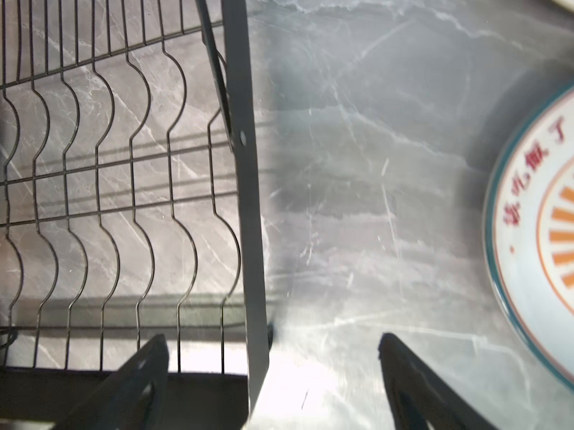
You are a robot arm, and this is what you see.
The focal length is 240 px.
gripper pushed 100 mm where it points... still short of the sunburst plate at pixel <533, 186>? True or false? False.
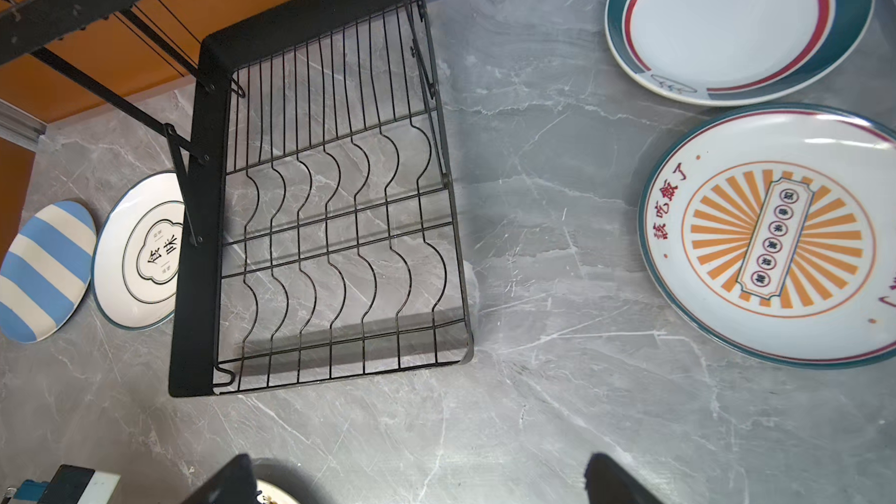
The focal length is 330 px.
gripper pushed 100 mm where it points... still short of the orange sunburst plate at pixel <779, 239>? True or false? True.
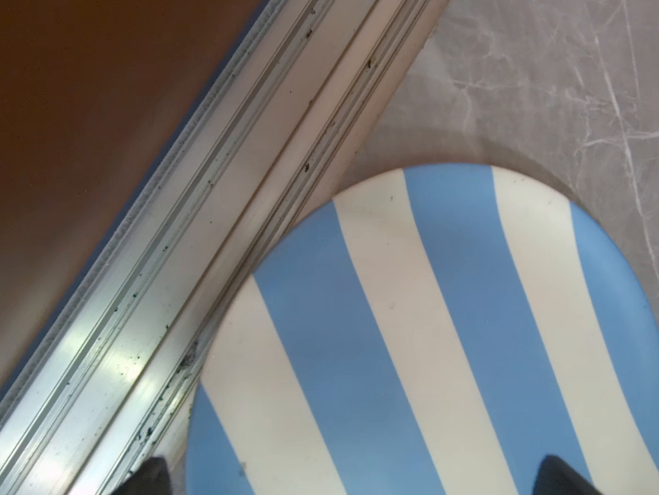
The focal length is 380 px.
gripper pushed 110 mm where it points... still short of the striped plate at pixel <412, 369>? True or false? False.
